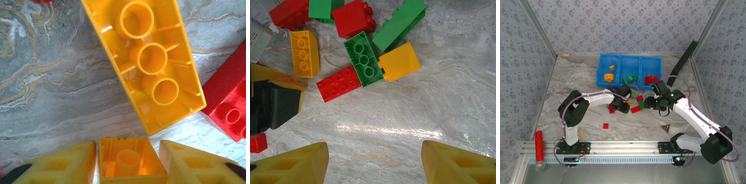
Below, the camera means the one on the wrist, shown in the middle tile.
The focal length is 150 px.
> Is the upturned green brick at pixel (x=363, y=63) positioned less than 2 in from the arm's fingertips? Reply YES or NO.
NO
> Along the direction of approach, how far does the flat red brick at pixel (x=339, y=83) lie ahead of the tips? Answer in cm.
12.3 cm
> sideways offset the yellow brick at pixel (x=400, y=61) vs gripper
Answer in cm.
right by 2.9 cm
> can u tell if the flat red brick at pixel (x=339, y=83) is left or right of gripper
left
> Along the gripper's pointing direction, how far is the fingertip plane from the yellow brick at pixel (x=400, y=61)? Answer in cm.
9.5 cm
